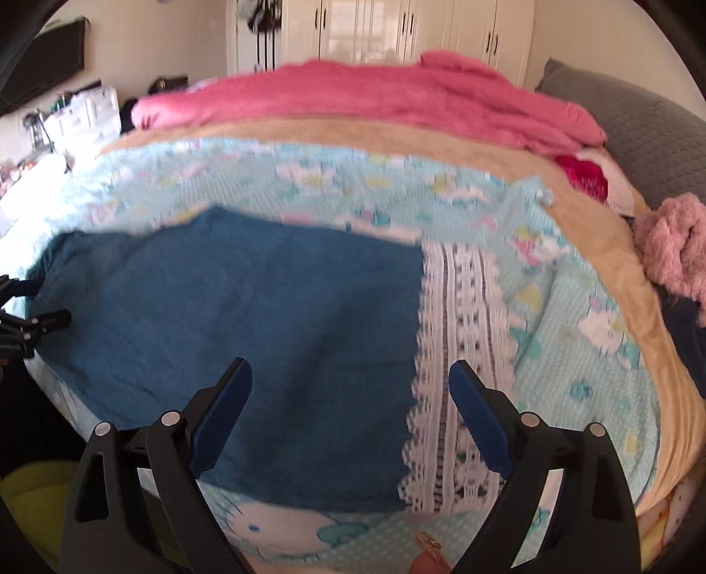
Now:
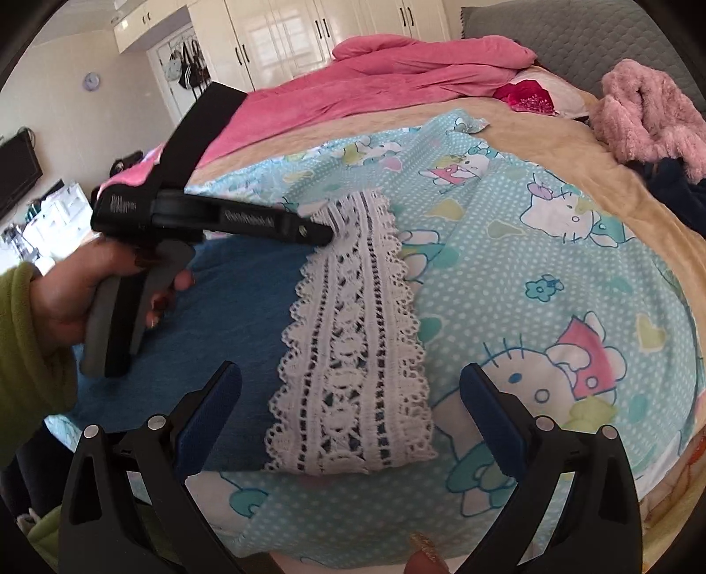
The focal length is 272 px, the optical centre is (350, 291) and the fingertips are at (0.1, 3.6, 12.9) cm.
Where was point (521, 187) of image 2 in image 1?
[584, 296]
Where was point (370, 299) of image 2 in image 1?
[488, 378]
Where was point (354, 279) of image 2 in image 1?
[473, 350]
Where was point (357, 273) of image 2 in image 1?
[476, 345]
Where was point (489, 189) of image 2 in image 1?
[563, 291]
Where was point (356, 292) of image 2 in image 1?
[475, 365]
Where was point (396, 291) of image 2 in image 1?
[505, 374]
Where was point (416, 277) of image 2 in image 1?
[511, 360]
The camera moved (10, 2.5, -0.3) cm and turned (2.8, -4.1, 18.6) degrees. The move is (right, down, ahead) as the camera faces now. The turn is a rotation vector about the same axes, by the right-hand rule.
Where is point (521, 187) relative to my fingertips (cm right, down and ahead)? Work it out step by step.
In image 1: (584, 296)
Lens distortion: too large to triangulate
Depth by eye ≈ 19.6 cm
Right of the camera ≈ 15.4 cm
Down from the camera ≈ -9.4 cm
Offset = (right, down, depth) - fingertips = (15.4, -9.4, 19.6) - (0.1, 3.6, 12.9) = (15.3, -13.0, 6.7) cm
Is that point where the fingertips would close? no
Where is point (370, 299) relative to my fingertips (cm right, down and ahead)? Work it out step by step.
In image 1: (488, 378)
Lens distortion: too large to triangulate
Depth by eye ≈ 14.1 cm
Right of the camera = (x - centre x) · depth / focal length = (370 - 350) · 14.1 / 272 = 1.0 cm
Down from the camera = (y - centre y) · depth / focal length = (299 - 291) · 14.1 / 272 = 0.4 cm
Offset = (right, down, depth) - fingertips = (1.0, 0.4, 14.1) - (0.1, 3.6, 12.9) = (0.9, -3.2, 1.2) cm
Is that point where the fingertips would close? no
